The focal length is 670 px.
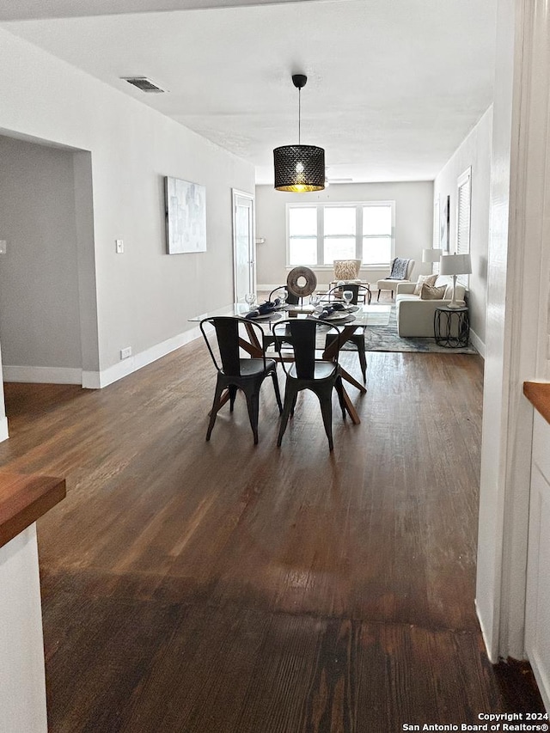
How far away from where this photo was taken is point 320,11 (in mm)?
3992

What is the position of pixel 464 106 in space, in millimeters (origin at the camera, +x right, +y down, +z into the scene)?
(1905, -2609, 6746)

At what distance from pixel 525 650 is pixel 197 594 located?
114cm

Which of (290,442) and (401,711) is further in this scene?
(290,442)

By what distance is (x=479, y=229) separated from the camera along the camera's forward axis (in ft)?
24.7

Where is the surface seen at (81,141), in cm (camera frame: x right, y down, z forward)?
(-157, -183, 544)

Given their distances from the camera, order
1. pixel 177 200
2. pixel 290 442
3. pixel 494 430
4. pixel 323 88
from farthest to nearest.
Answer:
pixel 177 200 → pixel 323 88 → pixel 290 442 → pixel 494 430

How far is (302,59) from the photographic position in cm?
495

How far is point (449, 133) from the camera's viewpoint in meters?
8.39

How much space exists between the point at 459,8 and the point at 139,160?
11.8 ft

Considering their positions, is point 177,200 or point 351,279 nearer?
point 177,200

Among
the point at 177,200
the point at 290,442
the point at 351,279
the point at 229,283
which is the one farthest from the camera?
the point at 351,279

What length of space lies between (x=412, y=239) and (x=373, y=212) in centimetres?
106

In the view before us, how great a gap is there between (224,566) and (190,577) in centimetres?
15

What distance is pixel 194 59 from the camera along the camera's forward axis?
4973 mm

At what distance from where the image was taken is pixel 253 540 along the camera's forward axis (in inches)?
115

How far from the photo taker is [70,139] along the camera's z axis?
5.30 meters

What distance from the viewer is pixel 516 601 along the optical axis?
2.01 m

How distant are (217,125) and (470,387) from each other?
426cm

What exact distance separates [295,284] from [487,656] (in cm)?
391

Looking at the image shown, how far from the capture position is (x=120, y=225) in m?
6.23

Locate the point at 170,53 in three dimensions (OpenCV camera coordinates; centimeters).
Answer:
(-75, -226, 484)
